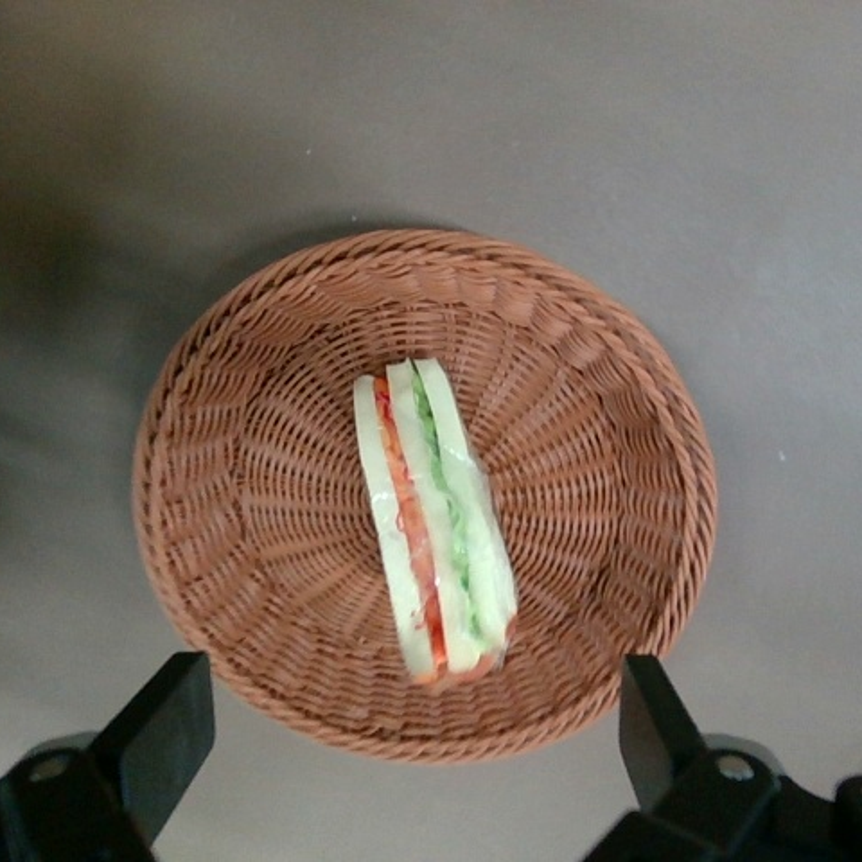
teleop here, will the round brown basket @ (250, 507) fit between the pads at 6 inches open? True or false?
false
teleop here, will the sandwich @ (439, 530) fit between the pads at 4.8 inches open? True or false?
true
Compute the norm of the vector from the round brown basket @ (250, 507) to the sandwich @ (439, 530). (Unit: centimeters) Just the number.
14.0
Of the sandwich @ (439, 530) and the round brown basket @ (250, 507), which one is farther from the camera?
round brown basket
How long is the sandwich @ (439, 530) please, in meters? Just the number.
0.152
